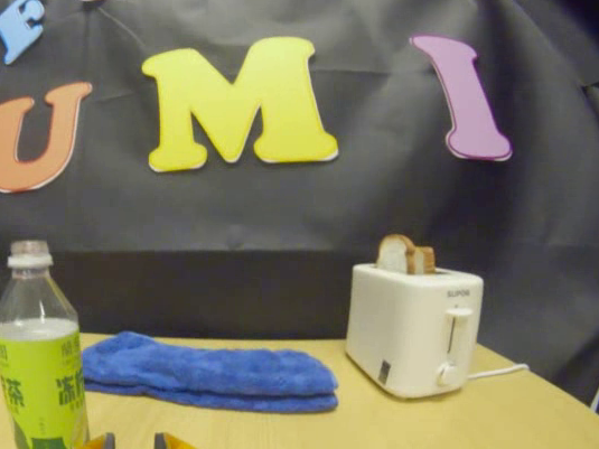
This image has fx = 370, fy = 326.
Along the camera's viewing axis, the spot at (415, 447) is 11.2 inches out.
Along the camera's viewing axis, the spot at (147, 363) is 15.4 inches out.
Along the camera's viewing axis, the spot at (41, 71) is 26.6 inches out.
Along the camera's viewing axis, the spot at (36, 377) is 5.7 inches out.
Along the camera's viewing axis, the spot at (327, 174) is 25.4 inches out.
Along the camera's viewing axis, the spot at (409, 225) is 25.0 inches out.
Along the camera's viewing axis, the spot at (120, 296) is 23.3 inches out.
The Euclidean distance from the spot at (147, 363) to the spot at (41, 71) measures 33.6 inches.
